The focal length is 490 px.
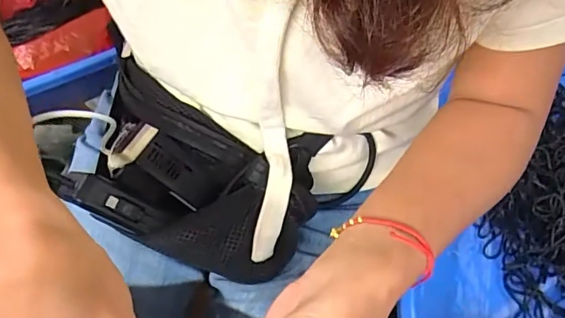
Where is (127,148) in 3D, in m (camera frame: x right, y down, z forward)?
(-0.112, -0.008, 0.354)

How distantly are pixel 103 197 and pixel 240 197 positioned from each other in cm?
9.5

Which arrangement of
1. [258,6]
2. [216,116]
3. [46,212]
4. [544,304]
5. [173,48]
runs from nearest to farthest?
[46,212]
[258,6]
[173,48]
[216,116]
[544,304]

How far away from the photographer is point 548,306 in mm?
525

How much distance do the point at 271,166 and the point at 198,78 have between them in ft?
0.251

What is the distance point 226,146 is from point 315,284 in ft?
0.525

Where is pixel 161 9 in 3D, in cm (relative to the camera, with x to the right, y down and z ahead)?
(-7.2, -8.8, 29.0)

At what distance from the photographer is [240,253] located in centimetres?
37.4

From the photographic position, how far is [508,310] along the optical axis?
53.2 centimetres

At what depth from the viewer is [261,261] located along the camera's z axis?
0.379 metres

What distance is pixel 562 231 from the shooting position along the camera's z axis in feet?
1.741

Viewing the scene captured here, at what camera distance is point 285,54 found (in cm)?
26.2

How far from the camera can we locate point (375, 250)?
23.3cm

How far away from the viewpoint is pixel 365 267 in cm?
22.3

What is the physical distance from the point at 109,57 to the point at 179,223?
0.919 feet

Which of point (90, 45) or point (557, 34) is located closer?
point (557, 34)

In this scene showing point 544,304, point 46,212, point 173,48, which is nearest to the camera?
point 46,212

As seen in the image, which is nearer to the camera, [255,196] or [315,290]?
[315,290]

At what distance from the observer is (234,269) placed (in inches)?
14.86

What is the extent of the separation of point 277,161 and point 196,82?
0.077 m

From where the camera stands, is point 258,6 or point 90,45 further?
point 90,45

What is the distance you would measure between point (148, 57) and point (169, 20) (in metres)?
0.045

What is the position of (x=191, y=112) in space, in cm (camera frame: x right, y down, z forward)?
(-6.7, -3.5, 36.4)
